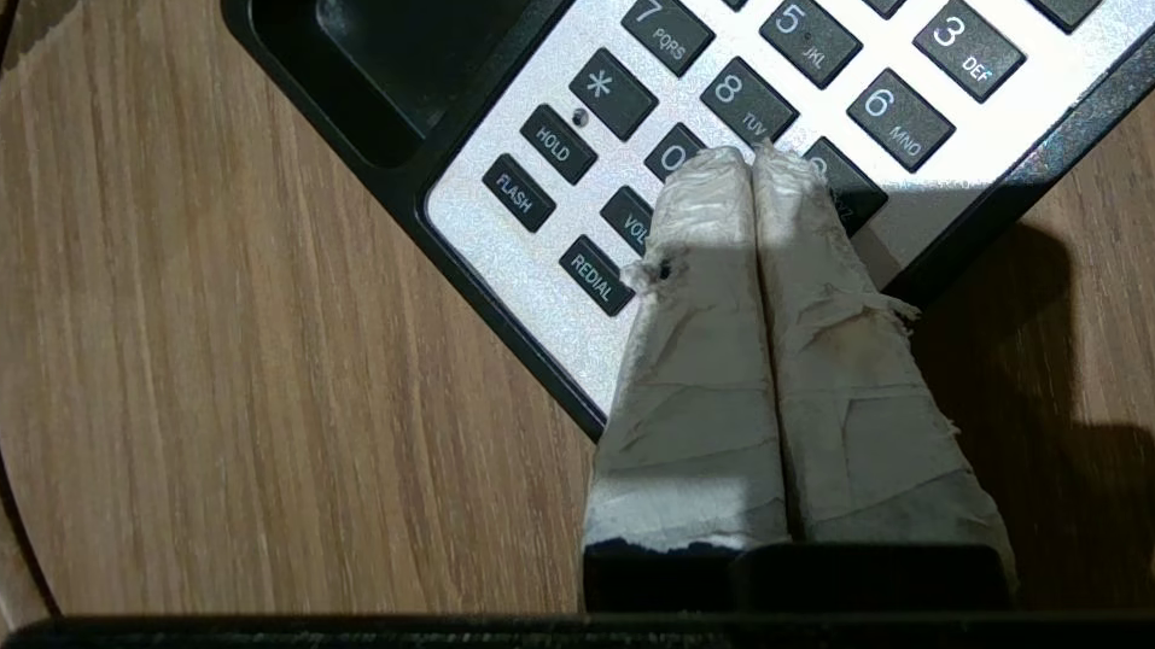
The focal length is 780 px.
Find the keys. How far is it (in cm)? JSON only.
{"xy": [811, 37], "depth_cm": 13.2}
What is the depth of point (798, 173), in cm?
10.7
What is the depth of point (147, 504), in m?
0.209
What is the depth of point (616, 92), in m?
0.143
